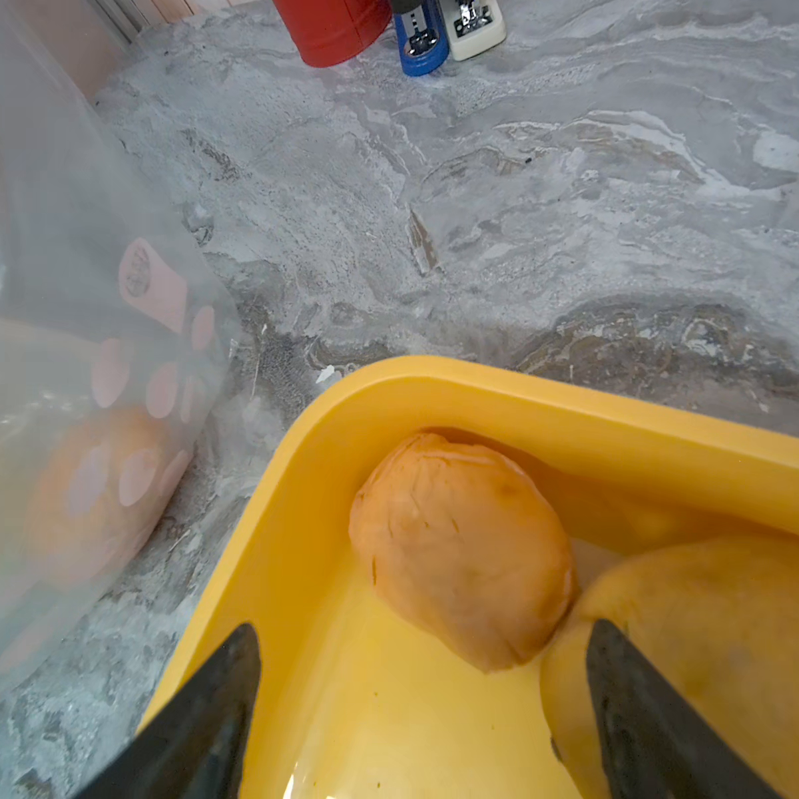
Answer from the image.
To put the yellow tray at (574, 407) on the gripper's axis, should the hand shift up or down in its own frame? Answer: Move the gripper up.
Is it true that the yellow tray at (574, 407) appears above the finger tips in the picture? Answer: Yes.
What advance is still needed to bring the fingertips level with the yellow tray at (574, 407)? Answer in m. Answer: The yellow tray at (574, 407): 0.050 metres.
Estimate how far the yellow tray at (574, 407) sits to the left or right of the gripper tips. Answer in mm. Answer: I'd say 41 millimetres to the right.
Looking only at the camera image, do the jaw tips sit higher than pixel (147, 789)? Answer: Yes.
